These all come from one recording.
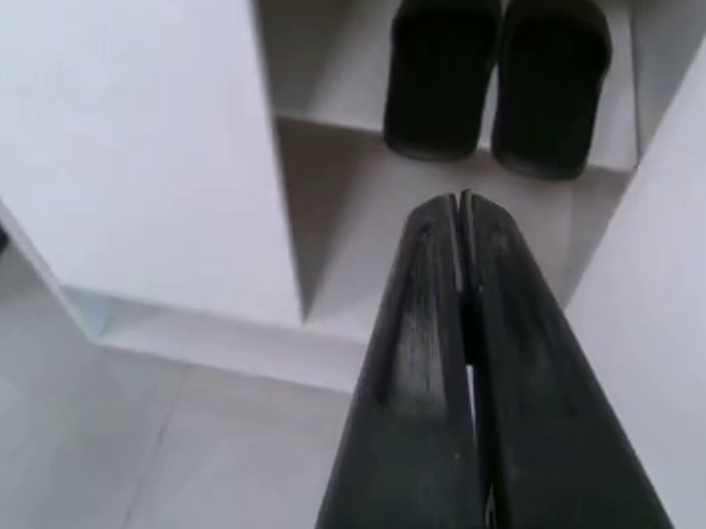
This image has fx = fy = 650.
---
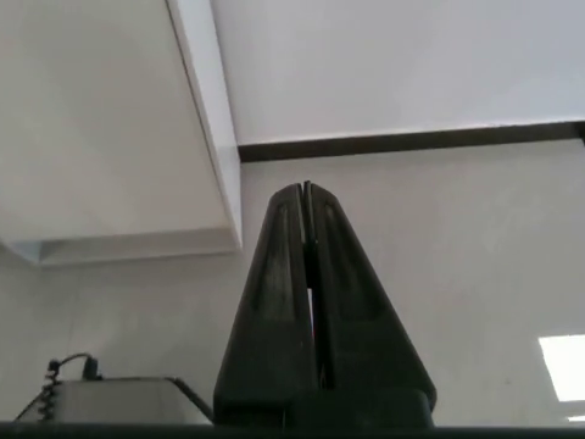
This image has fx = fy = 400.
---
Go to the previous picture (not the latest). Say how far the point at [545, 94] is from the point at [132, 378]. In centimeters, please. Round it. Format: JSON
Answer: {"result_cm": 65}
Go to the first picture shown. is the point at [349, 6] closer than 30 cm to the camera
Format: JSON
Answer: {"result": false}
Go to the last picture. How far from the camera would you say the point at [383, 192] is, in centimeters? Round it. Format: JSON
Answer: {"result_cm": 112}
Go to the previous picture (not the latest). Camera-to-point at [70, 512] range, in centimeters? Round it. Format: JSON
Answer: {"result_cm": 80}
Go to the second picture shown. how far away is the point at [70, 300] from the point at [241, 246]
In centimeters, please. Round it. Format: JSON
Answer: {"result_cm": 45}
